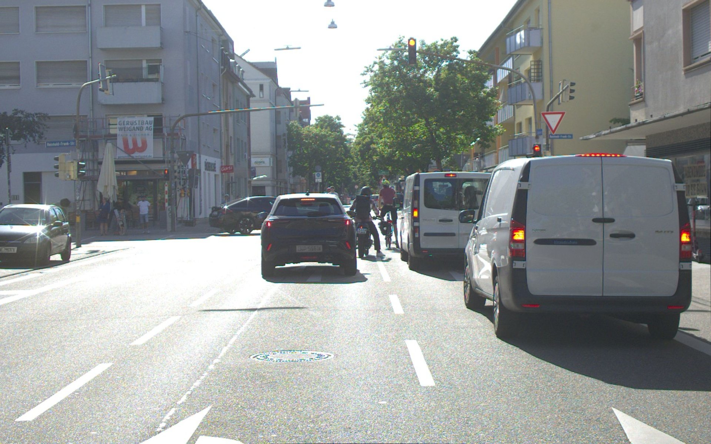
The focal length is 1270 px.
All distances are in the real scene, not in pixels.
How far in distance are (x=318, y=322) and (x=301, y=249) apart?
8.27 meters

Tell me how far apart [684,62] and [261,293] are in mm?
14450

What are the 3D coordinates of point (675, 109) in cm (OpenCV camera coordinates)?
(773, -258, 3041)

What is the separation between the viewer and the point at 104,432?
8.08 m

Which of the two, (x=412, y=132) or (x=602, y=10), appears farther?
(x=412, y=132)

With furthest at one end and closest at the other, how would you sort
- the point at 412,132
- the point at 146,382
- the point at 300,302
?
the point at 412,132 → the point at 300,302 → the point at 146,382

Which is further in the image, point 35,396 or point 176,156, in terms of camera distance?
point 176,156

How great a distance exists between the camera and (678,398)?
9.39 m

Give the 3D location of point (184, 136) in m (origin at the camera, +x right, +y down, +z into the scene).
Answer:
(-8.67, -4.13, 65.19)

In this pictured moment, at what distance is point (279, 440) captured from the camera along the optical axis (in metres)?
7.63

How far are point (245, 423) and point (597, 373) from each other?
3609mm

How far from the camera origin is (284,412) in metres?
8.68

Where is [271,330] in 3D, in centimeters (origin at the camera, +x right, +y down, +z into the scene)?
(-89, 124, 1392)

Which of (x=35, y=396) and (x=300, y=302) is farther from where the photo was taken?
(x=300, y=302)

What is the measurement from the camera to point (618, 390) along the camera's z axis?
9829 mm

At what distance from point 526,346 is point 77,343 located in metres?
4.67

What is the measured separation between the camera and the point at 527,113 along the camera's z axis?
76888mm

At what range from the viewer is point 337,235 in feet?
75.8

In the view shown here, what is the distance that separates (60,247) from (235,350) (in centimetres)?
1887

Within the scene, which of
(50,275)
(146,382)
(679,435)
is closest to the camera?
(679,435)

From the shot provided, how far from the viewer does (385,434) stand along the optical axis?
7867 millimetres

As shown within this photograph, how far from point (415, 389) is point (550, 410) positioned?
125 centimetres

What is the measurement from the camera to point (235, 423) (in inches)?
325
